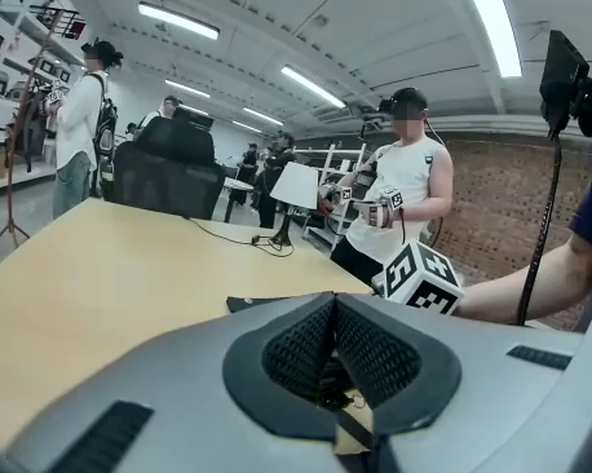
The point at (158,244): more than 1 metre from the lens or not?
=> nope
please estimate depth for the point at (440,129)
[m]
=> 2.15
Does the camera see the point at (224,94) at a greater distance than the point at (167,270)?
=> yep
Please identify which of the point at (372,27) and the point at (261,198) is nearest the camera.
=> point at (372,27)
